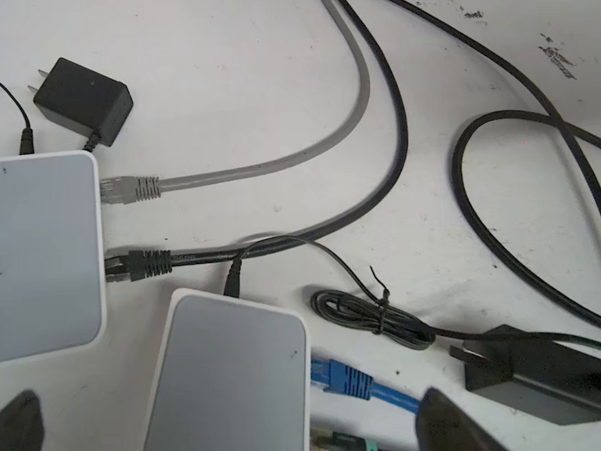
The camera's distance to the green-banded plug at pixel <345, 449> comes out to 0.183 m.
The camera's distance to the blue plug at pixel <345, 376> comes out to 0.199 m.
The camera's distance to point <91, 390> comes out to 0.171 m.
